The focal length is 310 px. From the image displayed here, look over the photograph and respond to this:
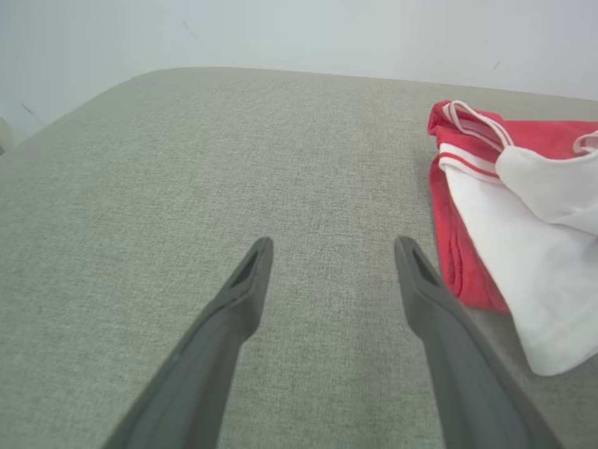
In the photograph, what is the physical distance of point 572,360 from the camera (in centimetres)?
12.0

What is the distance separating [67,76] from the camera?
2.276 feet

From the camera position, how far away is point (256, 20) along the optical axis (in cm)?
57.9

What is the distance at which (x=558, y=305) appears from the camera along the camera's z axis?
0.134m

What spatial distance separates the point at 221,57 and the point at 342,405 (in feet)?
2.196

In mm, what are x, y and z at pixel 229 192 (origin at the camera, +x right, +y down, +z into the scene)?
(-47, -22, 217)

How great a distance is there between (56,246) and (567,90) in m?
0.804

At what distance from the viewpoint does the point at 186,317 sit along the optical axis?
0.160 meters

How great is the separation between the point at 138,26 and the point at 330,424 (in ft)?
2.459

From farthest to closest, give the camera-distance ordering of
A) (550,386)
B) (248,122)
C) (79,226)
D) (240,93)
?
(240,93) > (248,122) > (79,226) > (550,386)

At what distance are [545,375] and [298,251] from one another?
13.8 cm

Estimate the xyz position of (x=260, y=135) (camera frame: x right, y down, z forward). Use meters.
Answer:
(-0.032, -0.077, 0.270)

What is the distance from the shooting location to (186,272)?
0.578 ft

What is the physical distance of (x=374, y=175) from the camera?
0.731 ft

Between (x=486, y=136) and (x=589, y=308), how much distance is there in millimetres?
113

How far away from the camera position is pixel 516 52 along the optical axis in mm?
523

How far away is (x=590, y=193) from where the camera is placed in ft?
0.455

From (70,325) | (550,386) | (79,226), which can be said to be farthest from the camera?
(79,226)

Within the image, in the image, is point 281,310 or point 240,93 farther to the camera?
point 240,93

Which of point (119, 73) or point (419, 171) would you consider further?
point (119, 73)

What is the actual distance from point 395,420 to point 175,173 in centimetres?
21.4

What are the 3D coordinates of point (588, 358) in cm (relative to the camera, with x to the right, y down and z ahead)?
(14.2, 6.6, 12.6)

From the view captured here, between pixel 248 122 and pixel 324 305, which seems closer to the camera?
pixel 324 305
